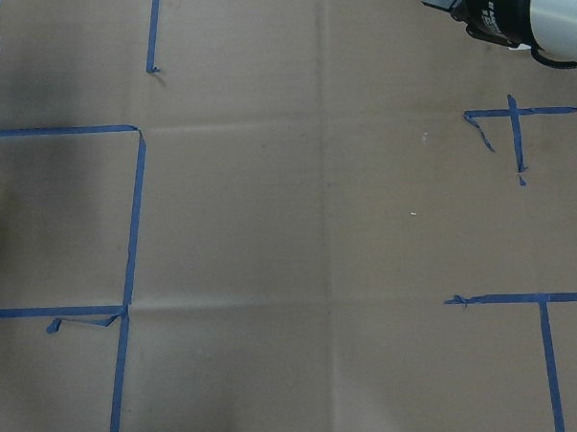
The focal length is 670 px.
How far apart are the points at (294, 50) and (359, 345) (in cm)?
40.5
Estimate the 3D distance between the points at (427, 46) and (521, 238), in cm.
28.8
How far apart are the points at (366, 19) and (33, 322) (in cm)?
58.4
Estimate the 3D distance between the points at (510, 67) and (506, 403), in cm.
42.4
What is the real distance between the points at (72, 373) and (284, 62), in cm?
47.1
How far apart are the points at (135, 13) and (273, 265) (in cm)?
42.9
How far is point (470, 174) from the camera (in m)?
0.845
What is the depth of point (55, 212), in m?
0.856
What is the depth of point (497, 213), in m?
0.824
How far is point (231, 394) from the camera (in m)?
0.751
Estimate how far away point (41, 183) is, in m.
0.870
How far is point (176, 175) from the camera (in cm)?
86.6
